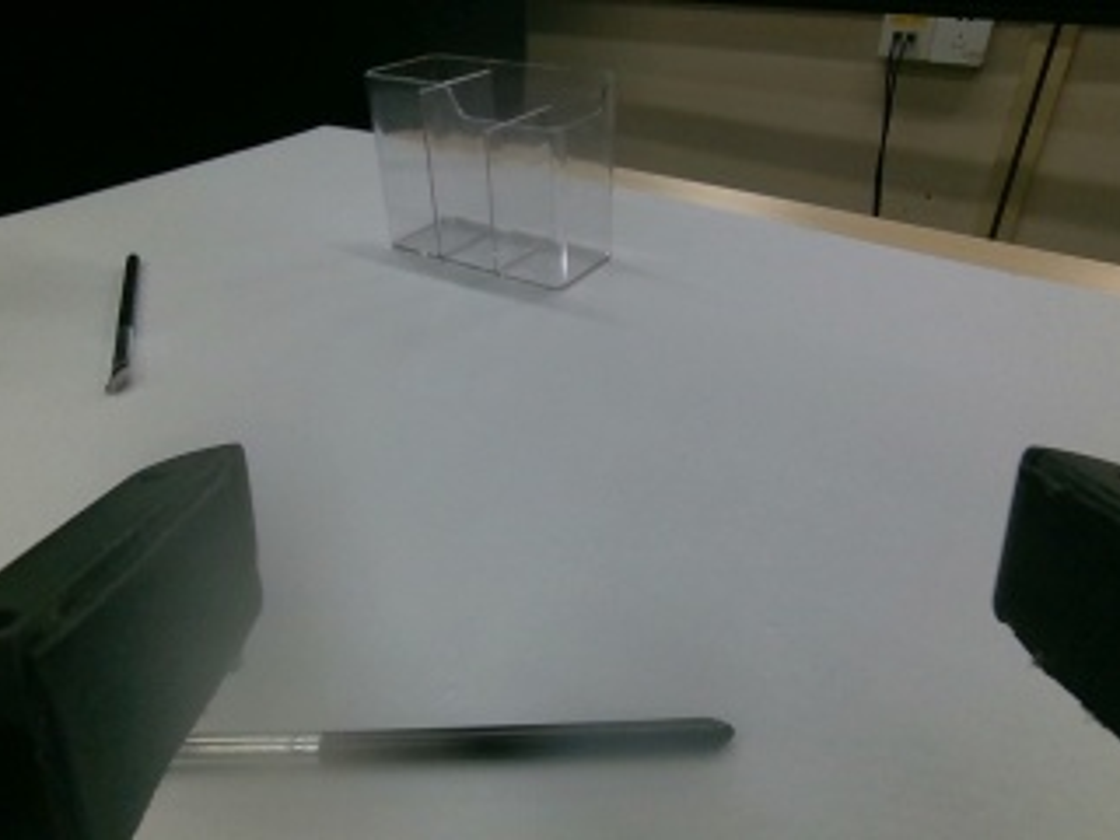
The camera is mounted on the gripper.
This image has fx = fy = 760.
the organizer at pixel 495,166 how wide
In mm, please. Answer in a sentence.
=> Measured across, the organizer at pixel 495,166 comes to 130 mm.
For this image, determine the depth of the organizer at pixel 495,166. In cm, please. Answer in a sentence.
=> Relative to the camera, the organizer at pixel 495,166 sits at a depth of 38.8 cm.
